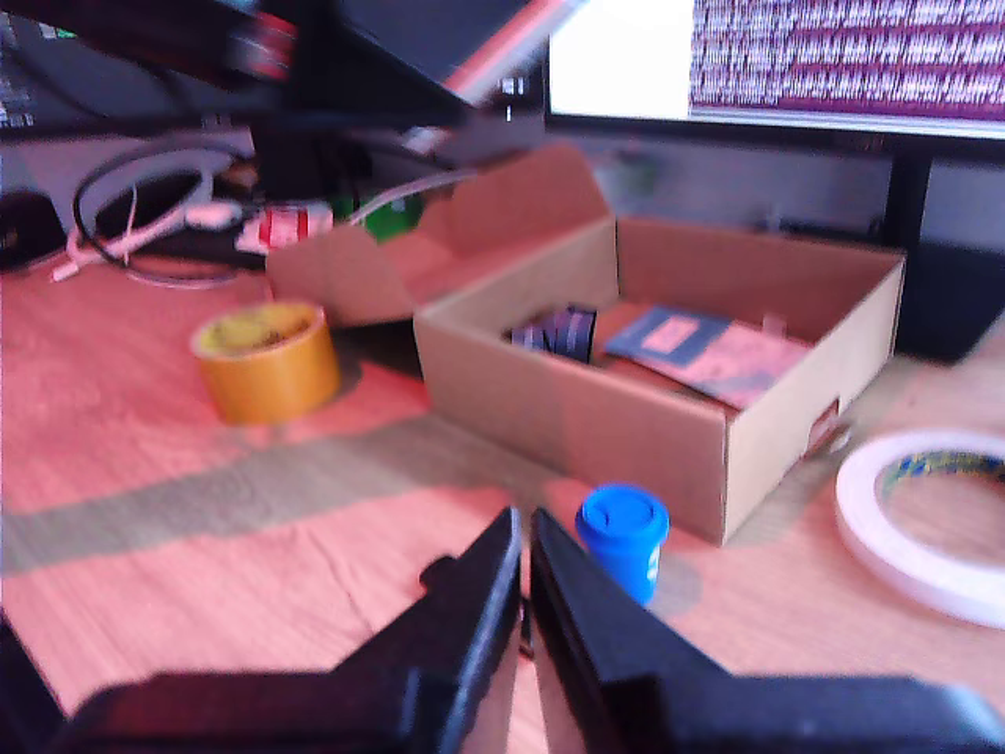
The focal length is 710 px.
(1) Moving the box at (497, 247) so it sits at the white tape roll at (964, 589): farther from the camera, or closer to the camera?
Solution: closer
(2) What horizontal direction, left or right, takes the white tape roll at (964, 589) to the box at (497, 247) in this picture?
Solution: left
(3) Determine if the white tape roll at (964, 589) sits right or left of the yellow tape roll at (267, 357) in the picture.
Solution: right
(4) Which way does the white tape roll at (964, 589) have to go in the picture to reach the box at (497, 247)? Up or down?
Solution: up
